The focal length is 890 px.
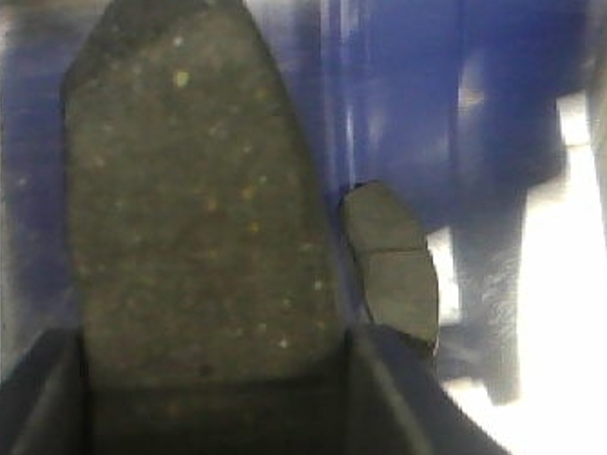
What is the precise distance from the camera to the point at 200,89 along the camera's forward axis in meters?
0.110

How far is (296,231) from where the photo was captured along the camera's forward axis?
113mm

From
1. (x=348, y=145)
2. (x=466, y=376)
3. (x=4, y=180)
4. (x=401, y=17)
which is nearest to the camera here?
(x=466, y=376)

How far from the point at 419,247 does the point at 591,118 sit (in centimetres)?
17.0

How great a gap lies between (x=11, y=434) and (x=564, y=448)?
1.052 ft

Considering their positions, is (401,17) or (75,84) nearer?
(75,84)

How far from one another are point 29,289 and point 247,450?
30.0 cm

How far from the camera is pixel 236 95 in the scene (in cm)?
11.1

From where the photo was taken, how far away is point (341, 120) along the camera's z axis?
50.5cm

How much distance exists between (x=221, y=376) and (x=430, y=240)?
33.7cm

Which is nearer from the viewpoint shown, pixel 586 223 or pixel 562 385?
pixel 562 385

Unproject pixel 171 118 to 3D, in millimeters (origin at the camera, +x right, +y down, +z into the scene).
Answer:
(-17, -14, 110)

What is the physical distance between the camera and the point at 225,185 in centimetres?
11.2

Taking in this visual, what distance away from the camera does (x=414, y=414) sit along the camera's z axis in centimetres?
9.5

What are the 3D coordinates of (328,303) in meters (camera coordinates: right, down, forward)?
(0.003, 0.010, 0.116)

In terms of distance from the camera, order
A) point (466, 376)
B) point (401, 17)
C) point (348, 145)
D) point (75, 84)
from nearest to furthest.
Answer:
point (75, 84)
point (466, 376)
point (348, 145)
point (401, 17)

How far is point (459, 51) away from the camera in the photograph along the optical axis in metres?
0.570

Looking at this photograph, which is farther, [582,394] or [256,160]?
[582,394]

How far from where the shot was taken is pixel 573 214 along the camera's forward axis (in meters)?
0.472

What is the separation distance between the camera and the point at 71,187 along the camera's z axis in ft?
0.356

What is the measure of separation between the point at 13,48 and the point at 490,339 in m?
0.317

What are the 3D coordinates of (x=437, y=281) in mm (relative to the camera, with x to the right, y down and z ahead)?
(60, 24, 413)

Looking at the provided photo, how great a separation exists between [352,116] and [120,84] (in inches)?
15.96
